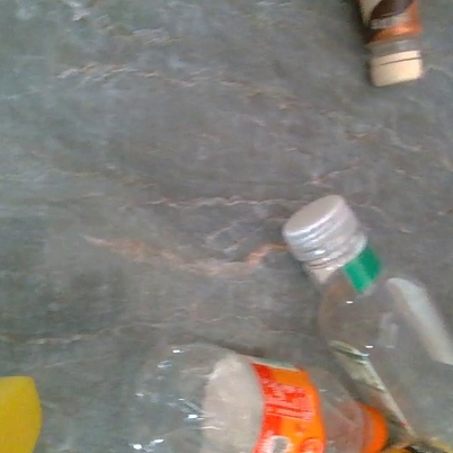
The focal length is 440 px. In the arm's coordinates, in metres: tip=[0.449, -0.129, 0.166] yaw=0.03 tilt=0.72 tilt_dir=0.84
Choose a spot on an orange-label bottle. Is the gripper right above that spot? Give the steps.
Orange-label bottle: at (255, 415)
Where the gripper would land: (102, 307)
Error right in the image ≈ 0.055 m
Error up in the image ≈ -0.047 m
Image right, in the arm's axes = (cos(yaw), sin(yaw)) = (cos(0.03), sin(0.03)) = (1.000, 0.030)
Image up, in the arm's axes = (-sin(yaw), cos(yaw)) = (-0.030, 1.000)
Move = error right × image right + error up × image up = 0.055 × (1.000, 0.030) + (-0.047) × (-0.030, 1.000) = (0.056, -0.045) m
New position = tip + move = (0.449, -0.129) + (0.056, -0.045) = (0.505, -0.174) m
Distance to move = √(0.056² + (-0.045)²) = 0.072 m
Lined up (within 0.02 m)? 0.072 ≥ 0.02, so no
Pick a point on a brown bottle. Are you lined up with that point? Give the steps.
Brown bottle: at (384, 10)
Where the gripper would land: (102, 307)
Error right in the image ≈ 0.170 m
Error up in the image ≈ 0.181 m
Image right, in the arm's axes = (cos(yaw), sin(yaw)) = (cos(0.03), sin(0.03)) = (1.000, 0.030)
Image up, in the arm's axes = (-sin(yaw), cos(yaw)) = (-0.030, 1.000)
Move = error right × image right + error up × image up = 0.170 × (1.000, 0.030) + 0.181 × (-0.030, 1.000) = (0.165, 0.186) m
New position = tip + move = (0.449, -0.129) + (0.165, 0.186) = (0.614, 0.057) m
Distance to move = √(0.165² + 0.186²) = 0.249 m
Lined up (within 0.02 m)? 0.249 ≥ 0.02, so no
